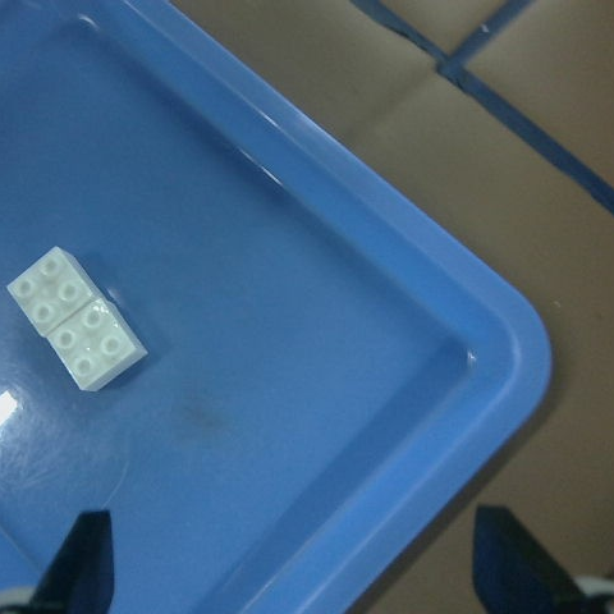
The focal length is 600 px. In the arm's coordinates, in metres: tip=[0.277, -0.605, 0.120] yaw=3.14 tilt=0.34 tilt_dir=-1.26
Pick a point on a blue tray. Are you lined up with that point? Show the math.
Blue tray: pixel (340, 365)
Spot straight below the gripper: (301, 484)
Offset right in the image ≈ 0.021 m
Offset up in the image ≈ 0.053 m
Image right, in the arm's axes = (cos(yaw), sin(yaw)) = (cos(3.14), sin(3.14)) = (-1.000, 0.002)
Image up, in the arm's axes = (-sin(yaw), cos(yaw)) = (-0.002, -1.000)
Move = offset right × image right + offset up × image up = 0.021 × (-1.000, 0.002) + 0.053 × (-0.002, -1.000) = (-0.021, -0.053) m
Goal = tip + move = (0.277, -0.605) + (-0.021, -0.053) = (0.256, -0.658) m
Length of the move = √((-0.021)² + (-0.053)²) = 0.057 m
Lined up (within 0.02 m)? 0.057 ≥ 0.02, so no
